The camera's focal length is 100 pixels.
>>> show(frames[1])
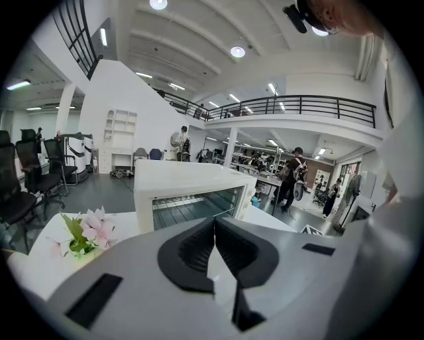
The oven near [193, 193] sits 0.7 ft from the camera.
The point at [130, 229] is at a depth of 0.9 ft.
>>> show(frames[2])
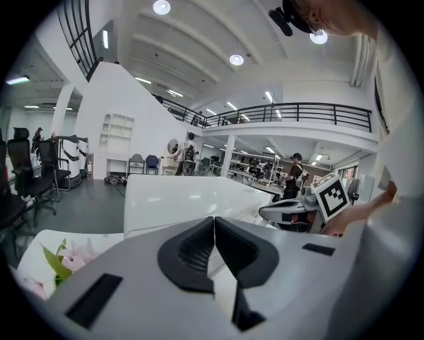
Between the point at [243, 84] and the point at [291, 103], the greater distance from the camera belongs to the point at [243, 84].
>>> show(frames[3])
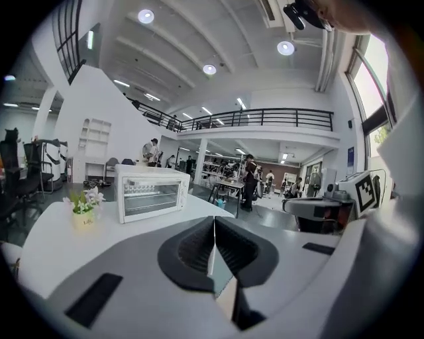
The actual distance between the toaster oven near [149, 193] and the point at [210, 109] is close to 26.3 ft.
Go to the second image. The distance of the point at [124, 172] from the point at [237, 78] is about 22.6 ft.
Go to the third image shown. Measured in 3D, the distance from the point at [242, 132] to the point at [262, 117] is 3.4 ft.
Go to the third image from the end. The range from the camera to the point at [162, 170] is 0.9 ft.
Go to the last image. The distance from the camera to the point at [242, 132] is 11.9 ft.
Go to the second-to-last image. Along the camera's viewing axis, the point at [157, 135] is 10.5 ft out.
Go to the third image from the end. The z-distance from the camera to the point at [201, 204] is 1.6 ft.
